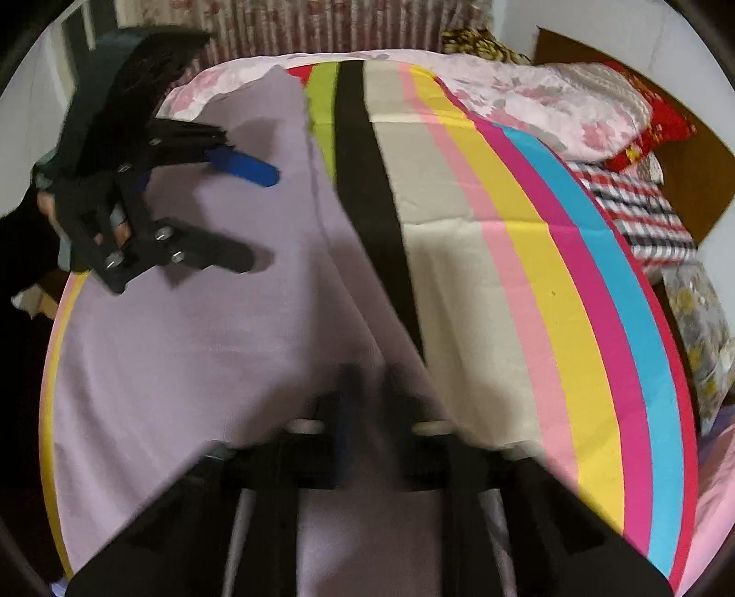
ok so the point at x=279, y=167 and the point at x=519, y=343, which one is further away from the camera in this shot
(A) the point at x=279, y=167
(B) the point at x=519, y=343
A
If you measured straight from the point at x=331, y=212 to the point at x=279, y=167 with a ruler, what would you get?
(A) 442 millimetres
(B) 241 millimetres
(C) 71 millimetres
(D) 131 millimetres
C
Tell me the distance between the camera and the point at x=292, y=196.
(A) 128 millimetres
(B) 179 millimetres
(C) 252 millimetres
B
